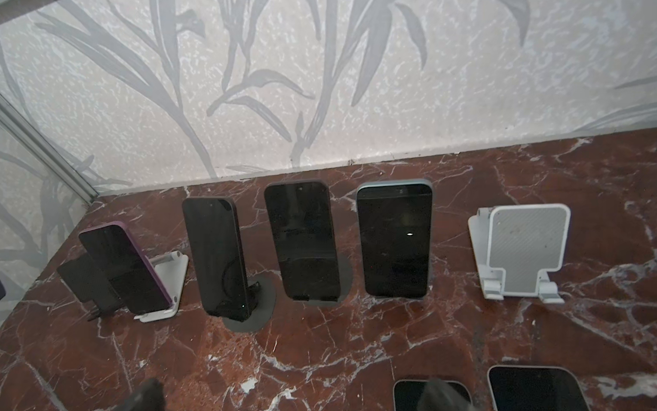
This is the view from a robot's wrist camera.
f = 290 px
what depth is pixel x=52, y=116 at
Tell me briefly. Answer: The depth of pixel x=52, y=116 is 576 millimeters.
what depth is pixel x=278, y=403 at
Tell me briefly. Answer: The depth of pixel x=278, y=403 is 316 millimeters.
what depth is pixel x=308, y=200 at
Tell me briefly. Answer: The depth of pixel x=308, y=200 is 310 millimeters.
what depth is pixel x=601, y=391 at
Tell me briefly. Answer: The depth of pixel x=601, y=391 is 290 millimeters.
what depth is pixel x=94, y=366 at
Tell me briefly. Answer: The depth of pixel x=94, y=366 is 382 millimeters.
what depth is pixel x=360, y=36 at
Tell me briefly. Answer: The depth of pixel x=360, y=36 is 458 millimeters.
